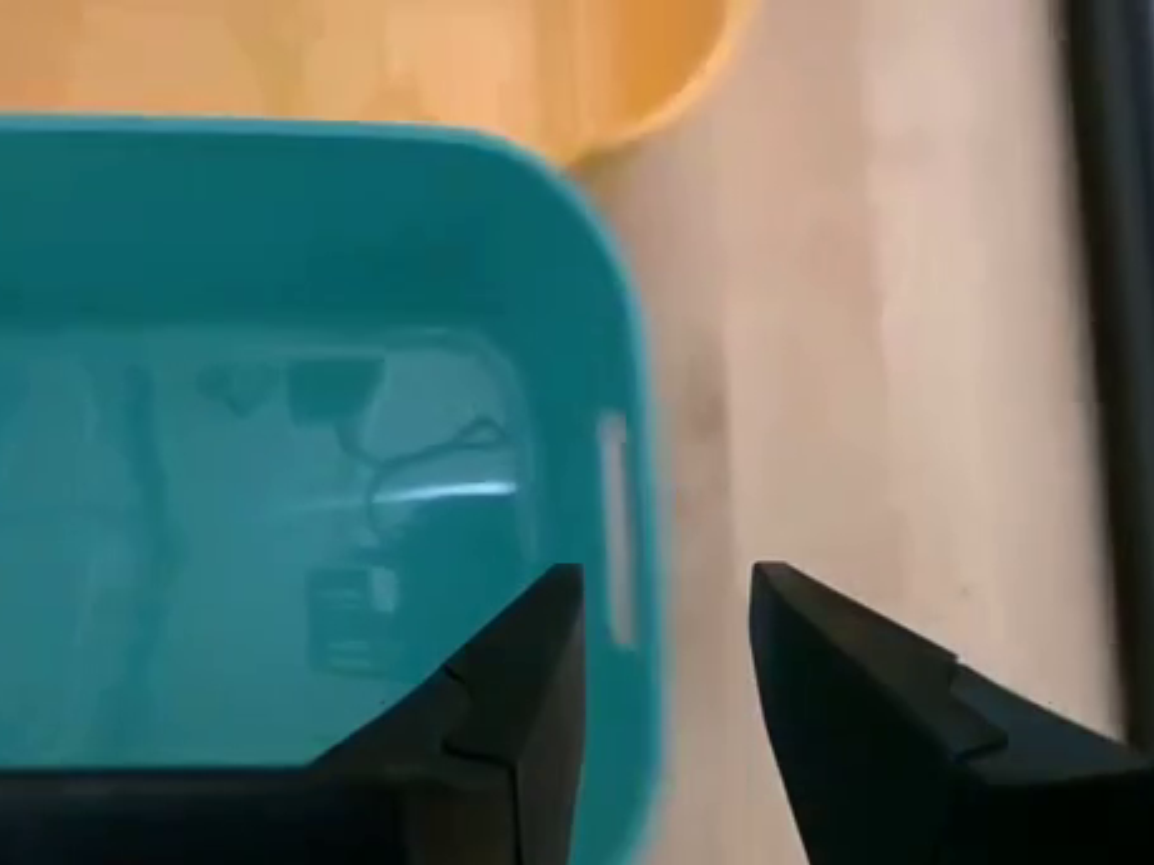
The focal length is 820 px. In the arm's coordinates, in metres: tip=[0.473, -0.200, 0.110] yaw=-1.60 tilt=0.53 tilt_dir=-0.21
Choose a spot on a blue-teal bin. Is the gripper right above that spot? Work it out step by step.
Blue-teal bin: pixel (214, 380)
Spot straight below the gripper: (585, 594)
Gap right in the picture ≈ -0.097 m
Gap up in the picture ≈ 0.053 m
Picture right, in the arm's axes = (cos(yaw), sin(yaw)) = (cos(-1.60), sin(-1.60)) = (-0.029, -1.000)
Picture up, in the arm's axes = (-sin(yaw), cos(yaw)) = (1.000, -0.029)
Move = gap right * picture right + gap up * picture up = -0.097 * (-0.029, -1.000) + 0.053 * (1.000, -0.029) = (0.056, 0.095) m
New position = tip + move = (0.473, -0.200) + (0.056, 0.095) = (0.529, -0.105) m
Distance to move = sqrt(0.056^2 + 0.095^2) = 0.110 m
Lined up (within 0.02 m)? 0.110 >= 0.02, so no
